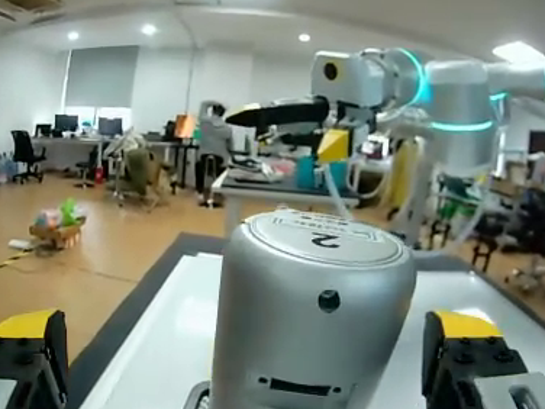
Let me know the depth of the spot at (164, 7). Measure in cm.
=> The depth is 313.3 cm.
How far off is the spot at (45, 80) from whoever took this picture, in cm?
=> 392.5 cm or so.
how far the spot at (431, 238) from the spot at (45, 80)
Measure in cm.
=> Estimated: 601.0 cm.
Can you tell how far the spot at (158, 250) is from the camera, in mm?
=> That's 2388 mm.
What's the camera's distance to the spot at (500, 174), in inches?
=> About 139.3 in from the camera.
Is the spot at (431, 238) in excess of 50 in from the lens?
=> yes
